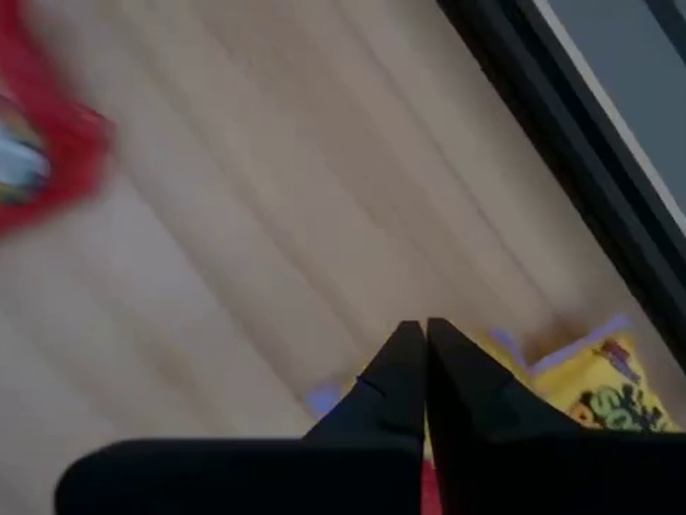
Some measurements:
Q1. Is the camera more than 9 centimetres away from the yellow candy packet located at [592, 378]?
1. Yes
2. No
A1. 1

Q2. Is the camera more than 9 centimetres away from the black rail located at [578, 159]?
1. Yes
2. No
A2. 1

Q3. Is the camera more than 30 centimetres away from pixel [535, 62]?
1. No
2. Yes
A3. 1

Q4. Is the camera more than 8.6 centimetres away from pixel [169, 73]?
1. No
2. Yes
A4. 2

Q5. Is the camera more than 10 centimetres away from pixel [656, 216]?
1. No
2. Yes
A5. 2

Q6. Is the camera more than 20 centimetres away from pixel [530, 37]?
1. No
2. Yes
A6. 1

